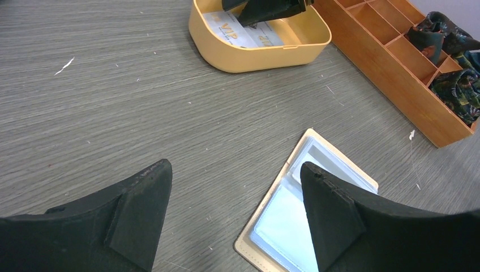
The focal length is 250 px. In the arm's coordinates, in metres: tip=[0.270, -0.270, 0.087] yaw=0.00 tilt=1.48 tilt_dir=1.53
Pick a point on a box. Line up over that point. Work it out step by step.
Box: at (380, 28)
Spot straight below the gripper: (206, 203)
Gap right in the picture ≈ 0.269 m
Gap up in the picture ≈ 0.324 m
Picture right, in the arm's axes = (cos(yaw), sin(yaw)) = (cos(0.00), sin(0.00)) = (1.000, 0.000)
Picture up, in the arm's axes = (-sin(yaw), cos(yaw)) = (0.000, 1.000)
Move = gap right × picture right + gap up × picture up = 0.269 × (1.000, 0.000) + 0.324 × (0.000, 1.000) = (0.269, 0.324) m
Goal = tip + move = (0.270, -0.270) + (0.269, 0.324) = (0.539, 0.054) m
Length of the move = √(0.269² + 0.324²) = 0.421 m
Lined up already (within 0.02 m)? 0.421 ≥ 0.02, so no
